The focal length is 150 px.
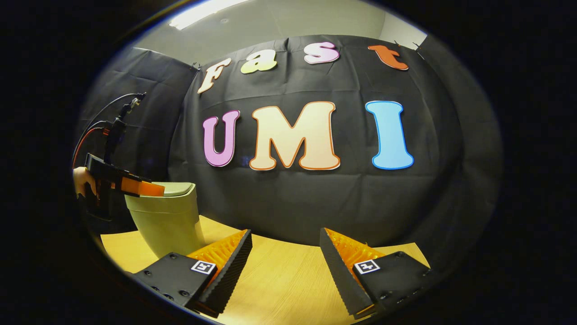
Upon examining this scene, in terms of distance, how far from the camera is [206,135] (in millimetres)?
698

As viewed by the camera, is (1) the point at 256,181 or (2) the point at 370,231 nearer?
(2) the point at 370,231

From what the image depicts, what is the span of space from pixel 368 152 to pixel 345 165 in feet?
0.323

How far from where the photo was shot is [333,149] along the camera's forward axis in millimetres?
482

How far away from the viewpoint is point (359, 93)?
43.6cm

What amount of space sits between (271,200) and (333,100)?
1.664 ft

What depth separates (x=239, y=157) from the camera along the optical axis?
62.6cm

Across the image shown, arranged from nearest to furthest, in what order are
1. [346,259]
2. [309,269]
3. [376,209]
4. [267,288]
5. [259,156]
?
[346,259]
[267,288]
[309,269]
[376,209]
[259,156]

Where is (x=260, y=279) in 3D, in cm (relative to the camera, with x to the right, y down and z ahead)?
(-6.8, 31.2, 30.3)

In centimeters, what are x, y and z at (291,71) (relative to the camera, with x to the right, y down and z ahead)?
(3.0, -56.4, 52.9)

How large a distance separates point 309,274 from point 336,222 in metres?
0.245

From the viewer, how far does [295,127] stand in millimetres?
521

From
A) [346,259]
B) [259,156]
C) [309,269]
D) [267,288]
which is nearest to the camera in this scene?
[346,259]

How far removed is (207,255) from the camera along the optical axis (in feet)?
0.287

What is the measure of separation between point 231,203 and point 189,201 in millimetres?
392

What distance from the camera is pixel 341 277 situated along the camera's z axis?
0.237 ft

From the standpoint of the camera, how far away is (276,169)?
0.560m

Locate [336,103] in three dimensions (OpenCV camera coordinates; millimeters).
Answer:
(191, -314, 469)

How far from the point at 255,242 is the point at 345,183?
42.2 cm

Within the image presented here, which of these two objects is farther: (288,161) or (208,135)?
(208,135)

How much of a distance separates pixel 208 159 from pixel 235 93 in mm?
426

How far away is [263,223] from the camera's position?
617 mm

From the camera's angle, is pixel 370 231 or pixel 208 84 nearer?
pixel 370 231
